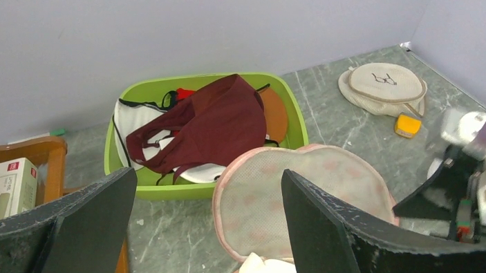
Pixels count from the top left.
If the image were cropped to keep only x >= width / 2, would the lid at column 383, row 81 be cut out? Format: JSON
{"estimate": "no"}

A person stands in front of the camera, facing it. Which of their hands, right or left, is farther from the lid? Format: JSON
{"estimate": "right"}

